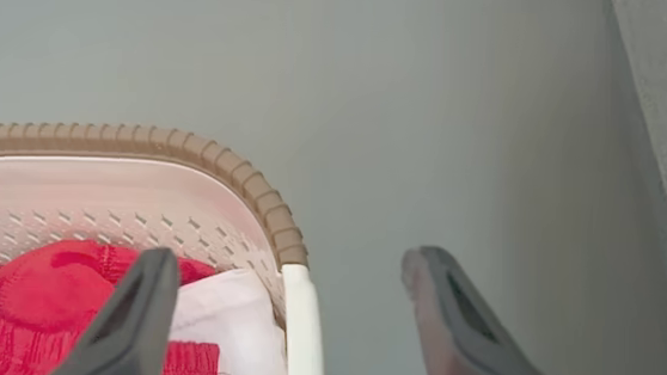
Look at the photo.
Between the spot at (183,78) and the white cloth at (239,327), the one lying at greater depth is the spot at (183,78).
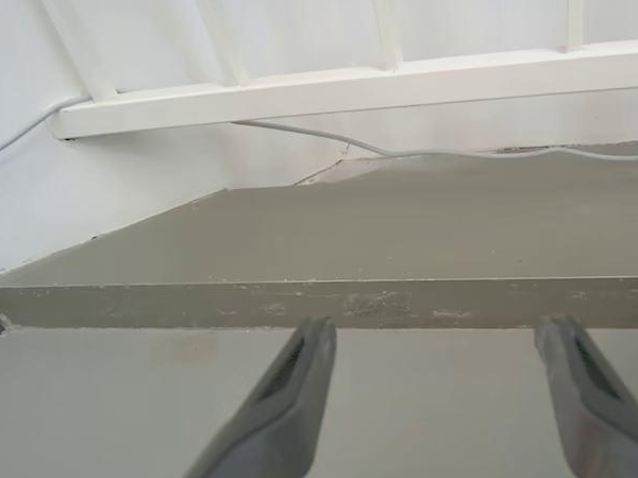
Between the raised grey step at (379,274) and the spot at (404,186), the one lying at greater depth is the spot at (404,186).
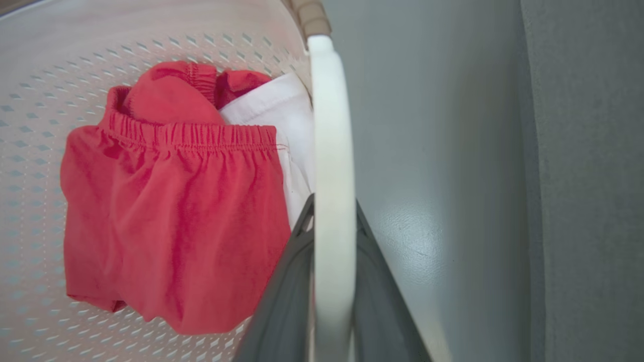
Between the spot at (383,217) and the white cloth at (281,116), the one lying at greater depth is the spot at (383,217).
